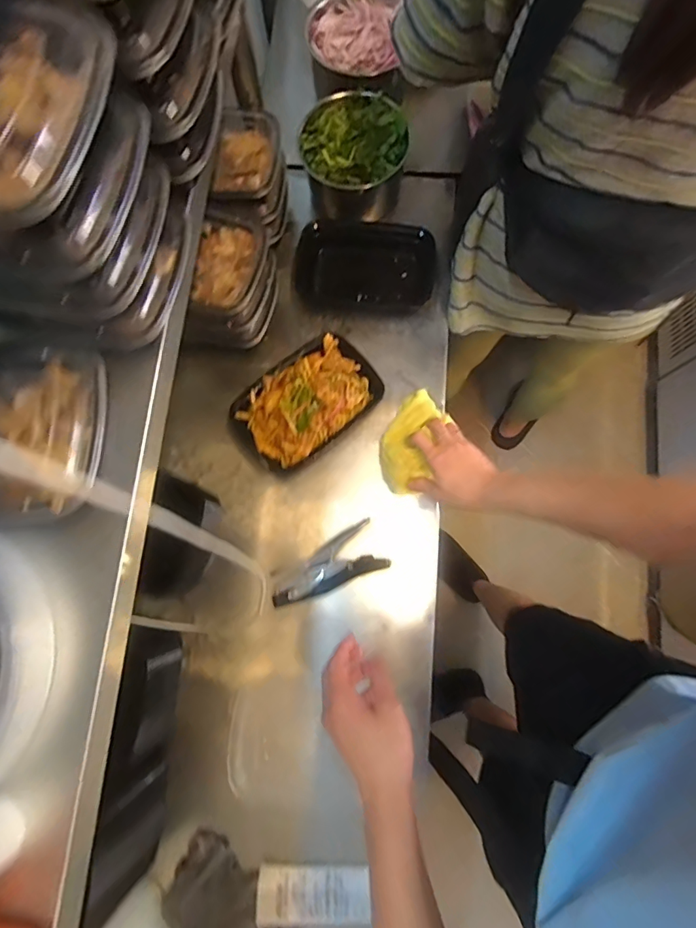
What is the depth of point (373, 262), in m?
0.701
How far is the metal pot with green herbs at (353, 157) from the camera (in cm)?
73.1
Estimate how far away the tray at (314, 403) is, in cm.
67.2
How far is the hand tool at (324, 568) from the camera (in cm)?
64.0
